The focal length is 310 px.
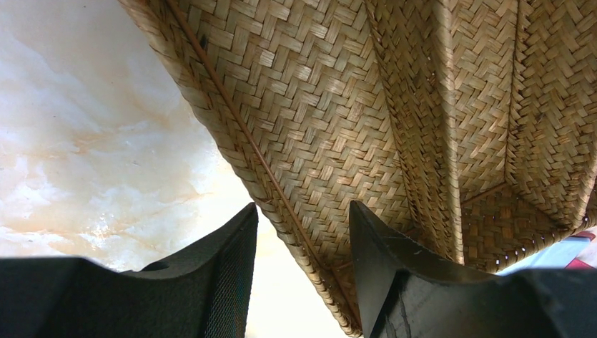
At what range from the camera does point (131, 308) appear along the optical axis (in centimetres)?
4.2

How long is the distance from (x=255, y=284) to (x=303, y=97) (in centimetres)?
15.4

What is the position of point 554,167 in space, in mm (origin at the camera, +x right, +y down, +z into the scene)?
(165, -1, 193)

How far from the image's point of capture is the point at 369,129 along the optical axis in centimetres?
18.6

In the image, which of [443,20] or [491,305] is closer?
[491,305]

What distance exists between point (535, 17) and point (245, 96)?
16.2 cm

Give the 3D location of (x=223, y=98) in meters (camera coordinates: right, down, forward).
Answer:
(-0.037, -0.035, 0.155)

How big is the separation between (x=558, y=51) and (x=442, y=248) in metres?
0.13

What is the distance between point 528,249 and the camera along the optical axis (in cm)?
20.3

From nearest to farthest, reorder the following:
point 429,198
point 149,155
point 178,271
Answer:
point 178,271, point 149,155, point 429,198

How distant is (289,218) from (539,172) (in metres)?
0.17

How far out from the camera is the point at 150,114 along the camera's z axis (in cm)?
15.0

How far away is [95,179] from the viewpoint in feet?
0.53

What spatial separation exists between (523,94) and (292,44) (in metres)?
0.15

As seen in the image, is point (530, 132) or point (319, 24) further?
point (530, 132)

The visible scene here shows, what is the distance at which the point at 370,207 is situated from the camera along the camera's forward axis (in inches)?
8.65

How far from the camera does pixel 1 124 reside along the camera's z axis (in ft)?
0.45

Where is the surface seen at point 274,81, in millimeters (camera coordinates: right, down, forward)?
(-12, -44, 157)

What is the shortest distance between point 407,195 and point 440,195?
48mm

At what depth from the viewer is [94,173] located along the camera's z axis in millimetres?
159

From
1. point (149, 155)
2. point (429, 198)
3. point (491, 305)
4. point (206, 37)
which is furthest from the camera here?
point (429, 198)

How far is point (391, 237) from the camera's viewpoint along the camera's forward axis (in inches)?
3.91

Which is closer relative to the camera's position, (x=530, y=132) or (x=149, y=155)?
(x=149, y=155)
